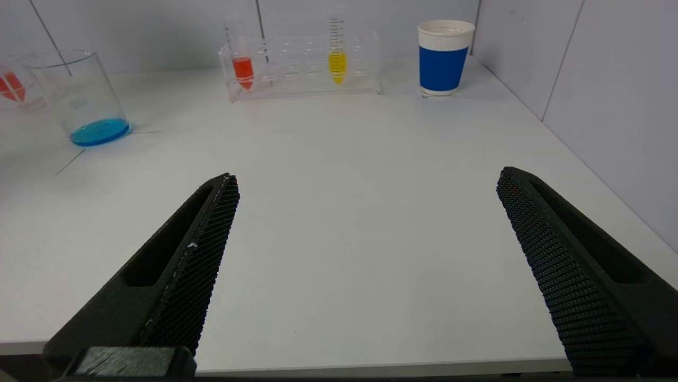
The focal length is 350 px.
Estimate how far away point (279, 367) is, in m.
0.22
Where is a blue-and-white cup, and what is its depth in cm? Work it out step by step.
Position in the image: (446, 35)
Opposite edges: (419, 57), (465, 57)
Apparent size = 465 − 419 = 46 px
Real size ≈ 6.4 cm
Distance = focal length × real size ÷ apparent size = 350 × 6.4 ÷ 46 = 48.7 cm
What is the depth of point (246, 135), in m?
0.46
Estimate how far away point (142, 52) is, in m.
0.66
